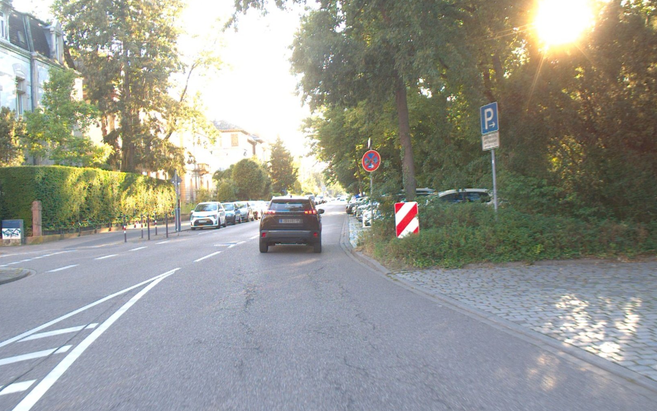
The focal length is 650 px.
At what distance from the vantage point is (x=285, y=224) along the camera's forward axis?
17.5 m

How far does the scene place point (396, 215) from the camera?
582 inches

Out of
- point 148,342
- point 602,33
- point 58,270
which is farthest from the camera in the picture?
point 58,270

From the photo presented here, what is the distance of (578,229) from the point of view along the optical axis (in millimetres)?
14167

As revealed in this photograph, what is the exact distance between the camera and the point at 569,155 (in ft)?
50.4

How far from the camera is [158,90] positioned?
153ft

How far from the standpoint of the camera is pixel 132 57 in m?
43.1

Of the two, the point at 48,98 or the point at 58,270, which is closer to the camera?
the point at 58,270

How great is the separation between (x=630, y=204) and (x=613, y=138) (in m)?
1.95

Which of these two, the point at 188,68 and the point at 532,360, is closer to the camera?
the point at 532,360

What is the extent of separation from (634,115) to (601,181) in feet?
5.03

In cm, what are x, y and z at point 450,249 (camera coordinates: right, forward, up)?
(262, 1411, -89)

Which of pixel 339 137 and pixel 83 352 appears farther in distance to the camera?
pixel 339 137

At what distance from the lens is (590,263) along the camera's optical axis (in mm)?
13573

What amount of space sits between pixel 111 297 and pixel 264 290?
248 cm

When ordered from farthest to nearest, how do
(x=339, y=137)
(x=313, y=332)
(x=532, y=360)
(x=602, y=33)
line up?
(x=339, y=137) > (x=602, y=33) > (x=313, y=332) > (x=532, y=360)

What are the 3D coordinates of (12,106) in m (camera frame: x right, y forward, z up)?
(-18.43, 37.71, 5.49)

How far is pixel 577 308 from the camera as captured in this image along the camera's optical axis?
28.6 feet

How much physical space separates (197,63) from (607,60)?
4287cm

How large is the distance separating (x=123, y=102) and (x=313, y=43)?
3133 centimetres

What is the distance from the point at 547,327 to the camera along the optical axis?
7859 mm

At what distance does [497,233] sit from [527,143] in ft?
7.42

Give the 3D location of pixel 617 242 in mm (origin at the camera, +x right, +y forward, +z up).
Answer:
(6190, 14147, -762)
